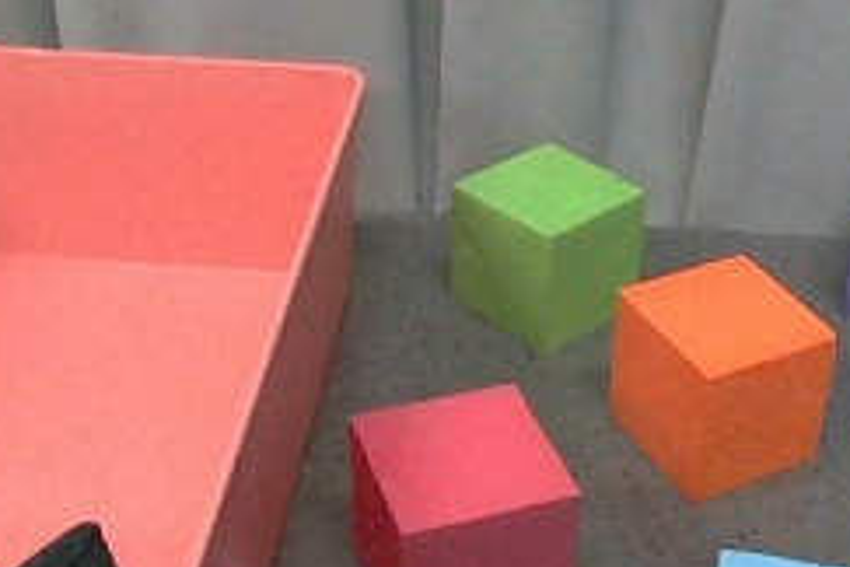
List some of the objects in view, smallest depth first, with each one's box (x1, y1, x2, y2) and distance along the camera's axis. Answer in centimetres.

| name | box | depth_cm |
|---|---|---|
| orange cube | [612, 256, 836, 500] | 50.1 |
| green cube | [451, 144, 644, 354] | 57.8 |

